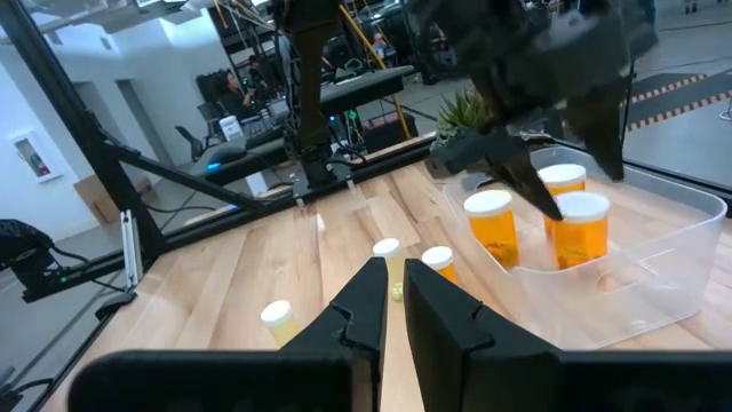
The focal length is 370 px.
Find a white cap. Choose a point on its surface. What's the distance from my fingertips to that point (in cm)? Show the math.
Where the fingertips would meet: pixel (400, 270), depth ≈ 10.9 cm
White cap: pixel (488, 201), depth ≈ 36.0 cm
Forward = object depth - fingertip depth = 36.0 - 10.9 = 25.1 cm
Right of the fingertips ≈ 11.1 cm
Down from the fingertips ≈ -2.4 cm
Straight-line distance = √(forward² + right² + down²) = √(25.1² + 11.1² + (-2.4)²) = 27.5 cm
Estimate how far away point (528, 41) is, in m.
0.237
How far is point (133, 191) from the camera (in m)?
0.697
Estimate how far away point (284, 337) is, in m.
0.323
